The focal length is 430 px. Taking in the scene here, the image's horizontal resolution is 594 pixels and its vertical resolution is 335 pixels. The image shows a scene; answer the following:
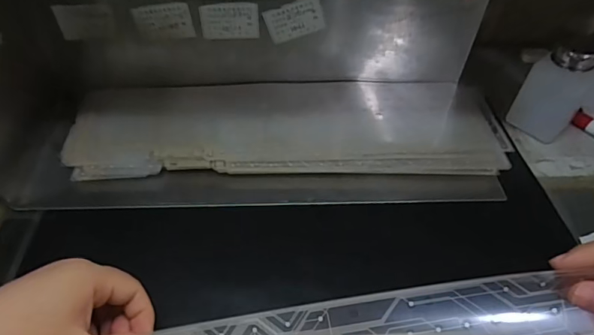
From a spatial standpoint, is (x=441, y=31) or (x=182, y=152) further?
(x=441, y=31)

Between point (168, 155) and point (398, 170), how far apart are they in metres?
0.23

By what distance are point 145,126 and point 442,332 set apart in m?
0.34

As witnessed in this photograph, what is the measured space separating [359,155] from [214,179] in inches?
5.73

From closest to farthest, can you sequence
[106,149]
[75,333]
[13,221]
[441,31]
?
[75,333], [13,221], [106,149], [441,31]

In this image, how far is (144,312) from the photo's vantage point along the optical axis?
0.29 meters

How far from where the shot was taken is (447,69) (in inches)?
19.94

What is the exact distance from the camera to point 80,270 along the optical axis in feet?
0.88

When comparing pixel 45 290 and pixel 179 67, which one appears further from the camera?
pixel 179 67

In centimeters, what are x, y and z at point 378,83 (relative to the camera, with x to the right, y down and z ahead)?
(9.8, -10.0, 51.9)

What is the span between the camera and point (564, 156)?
46.5 centimetres

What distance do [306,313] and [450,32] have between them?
347mm

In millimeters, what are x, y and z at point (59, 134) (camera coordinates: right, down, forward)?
(-269, -37, 473)

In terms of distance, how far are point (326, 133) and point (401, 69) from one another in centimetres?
13.4

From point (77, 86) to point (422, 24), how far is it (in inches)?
15.70

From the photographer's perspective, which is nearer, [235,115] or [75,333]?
[75,333]

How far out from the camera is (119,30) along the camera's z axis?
45.2cm

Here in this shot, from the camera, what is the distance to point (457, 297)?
28.6cm

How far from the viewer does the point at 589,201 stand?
16.68 inches

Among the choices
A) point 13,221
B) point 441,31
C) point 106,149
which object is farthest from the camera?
point 441,31

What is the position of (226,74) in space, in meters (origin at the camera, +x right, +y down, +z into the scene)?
(-0.084, -0.110, 0.504)

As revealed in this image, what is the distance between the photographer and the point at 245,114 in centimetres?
46.2

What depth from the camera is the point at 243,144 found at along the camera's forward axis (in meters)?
0.43
